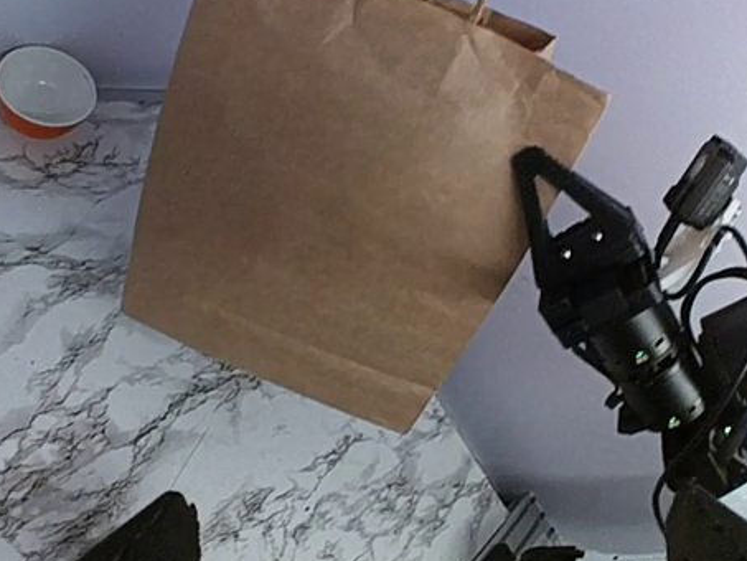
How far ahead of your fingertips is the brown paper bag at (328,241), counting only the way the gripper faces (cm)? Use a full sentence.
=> Along where the gripper points, the separation between its tips and the brown paper bag at (328,241) is 23.4cm.
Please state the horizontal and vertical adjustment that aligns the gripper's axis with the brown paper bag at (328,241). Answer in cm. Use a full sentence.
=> The sideways and vertical offset from the gripper's axis to the brown paper bag at (328,241) is 5.9cm to the left and 5.2cm down.
